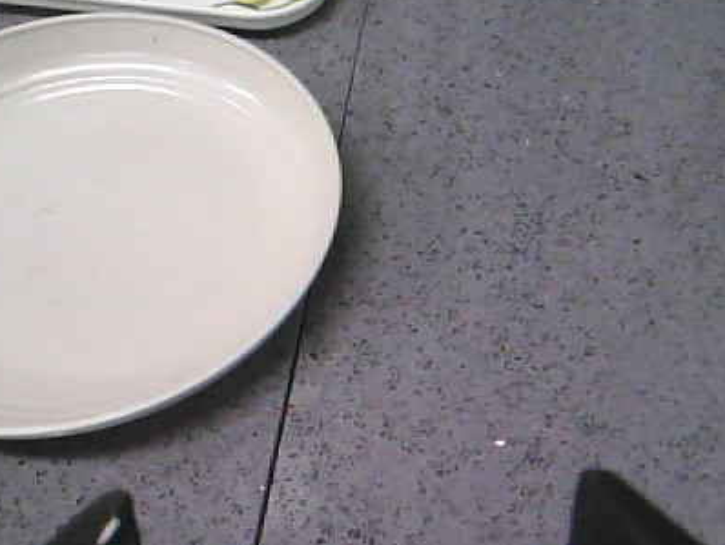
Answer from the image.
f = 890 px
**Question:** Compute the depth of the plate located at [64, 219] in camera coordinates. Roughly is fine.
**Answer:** approximately 0.35 metres

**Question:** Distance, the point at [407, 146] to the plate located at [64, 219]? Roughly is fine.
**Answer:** approximately 0.14 metres

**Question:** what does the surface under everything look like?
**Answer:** grey and speckled, with a dark seam

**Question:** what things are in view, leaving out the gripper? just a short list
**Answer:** a round white plate, part of a white dish or tray

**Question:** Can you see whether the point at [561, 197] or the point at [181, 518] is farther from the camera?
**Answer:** the point at [561, 197]

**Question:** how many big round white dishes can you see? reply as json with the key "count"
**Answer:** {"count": 1}

